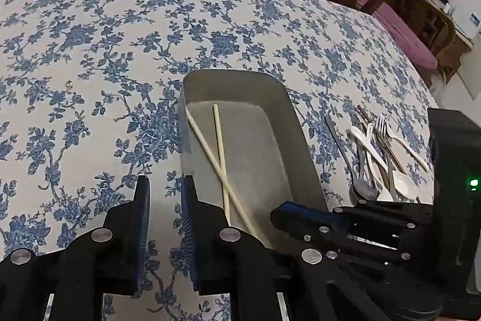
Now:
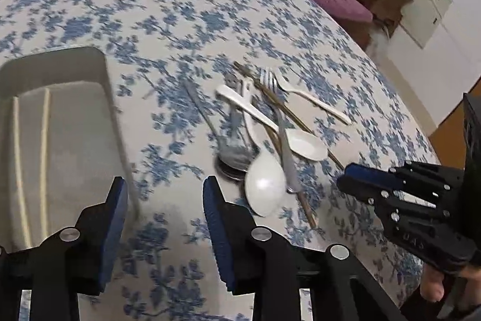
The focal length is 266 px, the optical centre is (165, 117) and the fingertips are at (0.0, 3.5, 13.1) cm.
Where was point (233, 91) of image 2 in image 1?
[360, 133]
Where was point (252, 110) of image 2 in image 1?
[372, 151]
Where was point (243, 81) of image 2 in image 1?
[365, 125]
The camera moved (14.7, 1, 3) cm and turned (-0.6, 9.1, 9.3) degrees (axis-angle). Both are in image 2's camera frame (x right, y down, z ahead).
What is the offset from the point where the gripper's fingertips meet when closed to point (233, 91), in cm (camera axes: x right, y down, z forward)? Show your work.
Match in image 1: (360, 133)
Lens distortion: too large to triangulate
Depth by eye ≈ 31.2 cm
Right of the camera = (x - centre x) · depth / focal length = (233 - 165) · 31.2 / 266 = 8.0 cm
Down from the camera = (y - centre y) · depth / focal length = (91 - 117) · 31.2 / 266 = -3.0 cm
Offset = (right, down, depth) - fingertips = (8.0, -3.0, 31.2) - (0.0, 3.5, 13.1) = (8.0, -6.5, 18.1) cm
Between the fingers? no
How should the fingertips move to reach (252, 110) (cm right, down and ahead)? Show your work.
Match in image 1: (372, 151)
Lens distortion: too large to triangulate
Depth by eye ≈ 30.6 cm
Right of the camera ≈ 10.3 cm
Down from the camera ≈ -0.9 cm
Offset = (right, down, depth) - fingertips = (10.3, -0.9, 30.6) - (0.0, 3.5, 13.1) = (10.3, -4.4, 17.5) cm
Between the fingers? no
